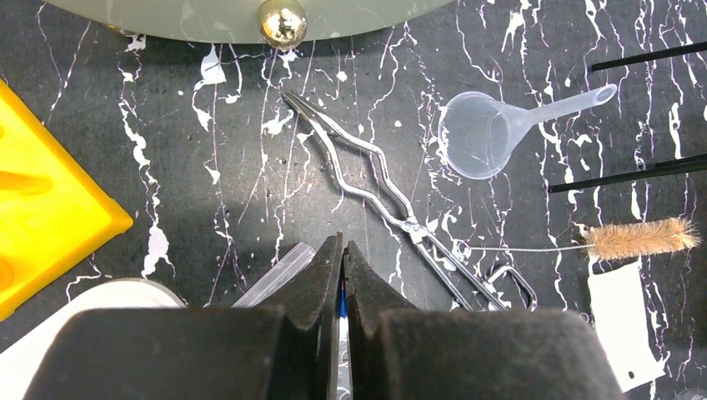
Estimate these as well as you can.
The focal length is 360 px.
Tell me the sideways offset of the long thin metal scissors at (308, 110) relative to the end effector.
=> Left: 21 mm
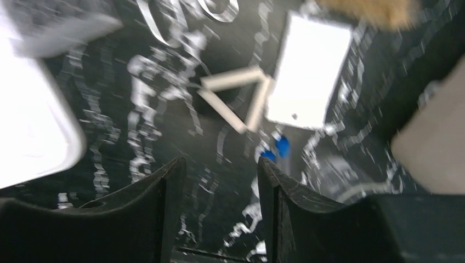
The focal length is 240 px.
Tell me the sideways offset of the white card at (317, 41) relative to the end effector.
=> Right: 86 mm
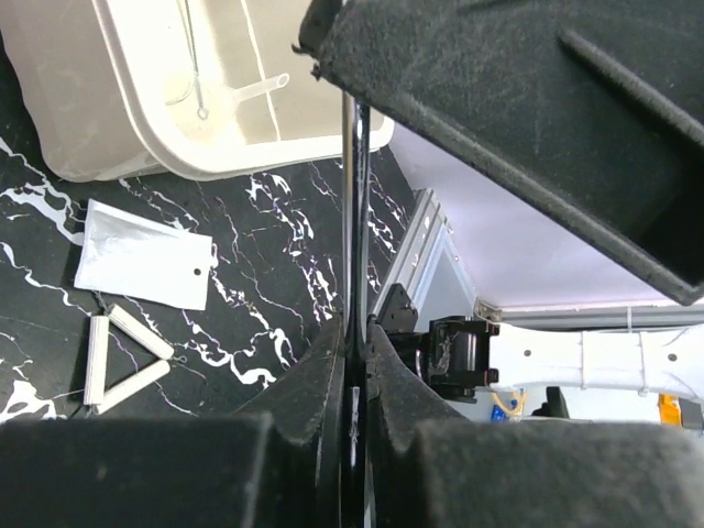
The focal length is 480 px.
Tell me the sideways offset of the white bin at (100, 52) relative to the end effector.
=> Left: 110 mm
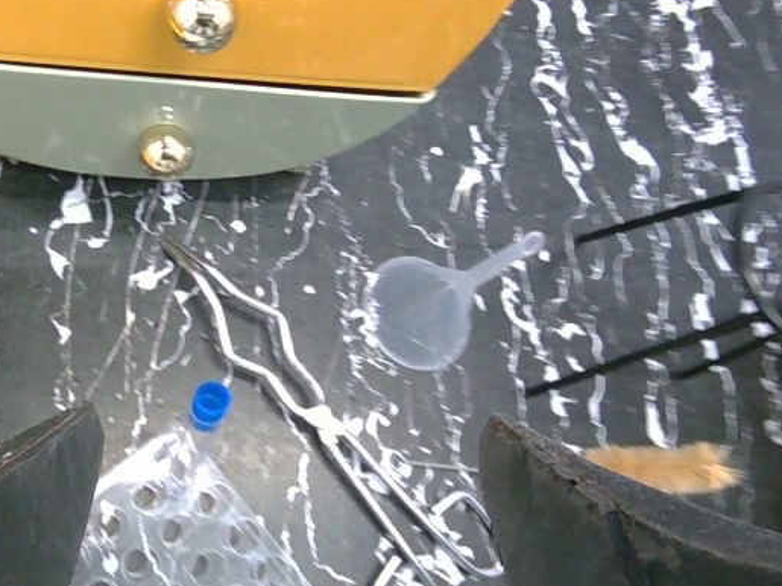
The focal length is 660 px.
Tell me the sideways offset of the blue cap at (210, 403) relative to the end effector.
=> Left: 38 mm
